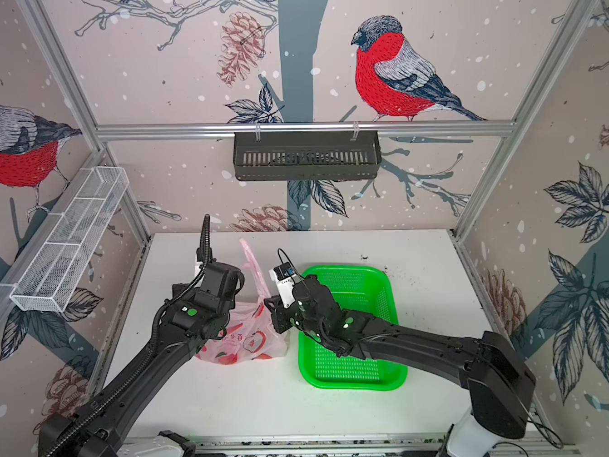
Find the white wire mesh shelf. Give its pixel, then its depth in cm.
(69, 237), 81.0 cm
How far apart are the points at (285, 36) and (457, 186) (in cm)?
73.0
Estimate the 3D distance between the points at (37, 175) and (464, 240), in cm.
137.8
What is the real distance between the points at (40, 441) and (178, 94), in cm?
85.4
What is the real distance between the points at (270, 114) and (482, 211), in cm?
81.2
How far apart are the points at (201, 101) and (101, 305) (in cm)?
68.0
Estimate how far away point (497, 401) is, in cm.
43.6
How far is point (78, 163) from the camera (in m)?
0.932
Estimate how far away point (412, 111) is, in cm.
95.2
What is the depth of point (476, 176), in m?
1.106
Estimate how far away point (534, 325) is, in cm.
89.7
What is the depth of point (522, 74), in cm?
87.4
